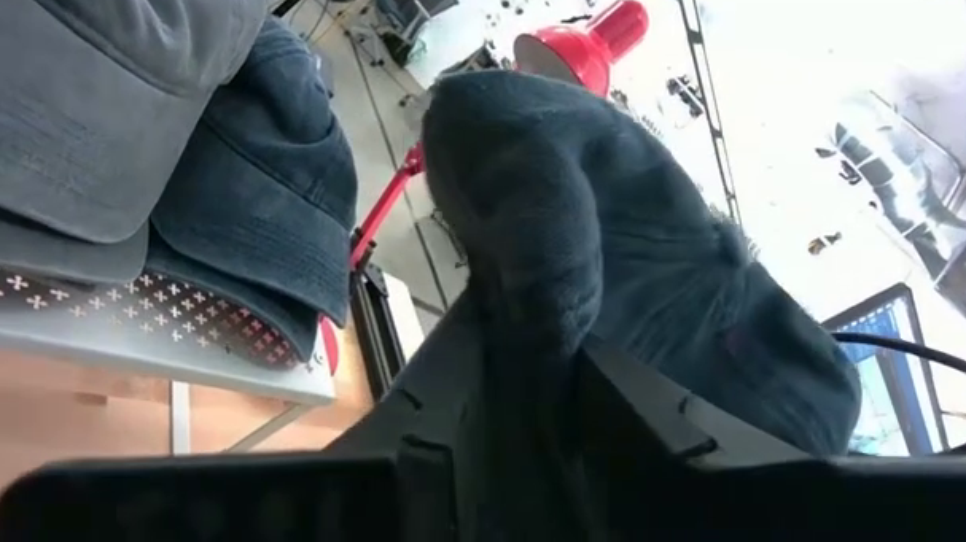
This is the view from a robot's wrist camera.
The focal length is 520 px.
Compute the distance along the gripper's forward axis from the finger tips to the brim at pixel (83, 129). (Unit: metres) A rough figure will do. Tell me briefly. Looks like 0.12 m.
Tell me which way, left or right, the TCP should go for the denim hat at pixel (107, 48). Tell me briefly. Looks like left.
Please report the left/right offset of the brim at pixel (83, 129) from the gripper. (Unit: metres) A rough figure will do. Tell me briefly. 0.17 m to the left, roughly.
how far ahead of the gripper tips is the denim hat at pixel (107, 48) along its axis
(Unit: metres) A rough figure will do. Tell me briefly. Around 0.13 m forward.
